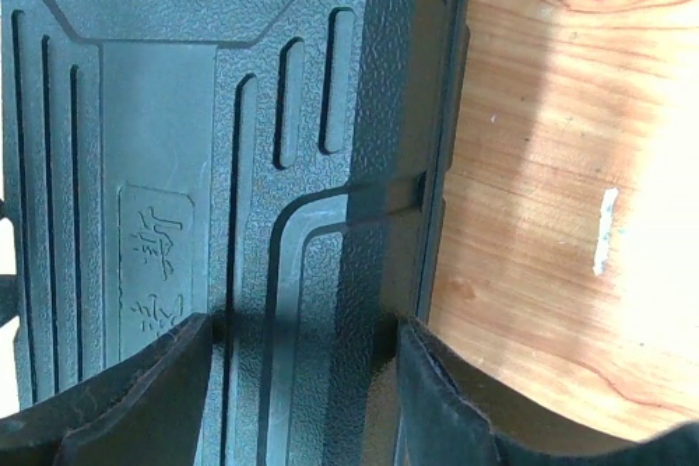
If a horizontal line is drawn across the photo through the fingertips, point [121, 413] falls below it.
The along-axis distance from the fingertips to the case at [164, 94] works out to 43mm.
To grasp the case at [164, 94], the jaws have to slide left.
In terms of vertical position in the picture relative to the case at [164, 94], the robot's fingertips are further down.
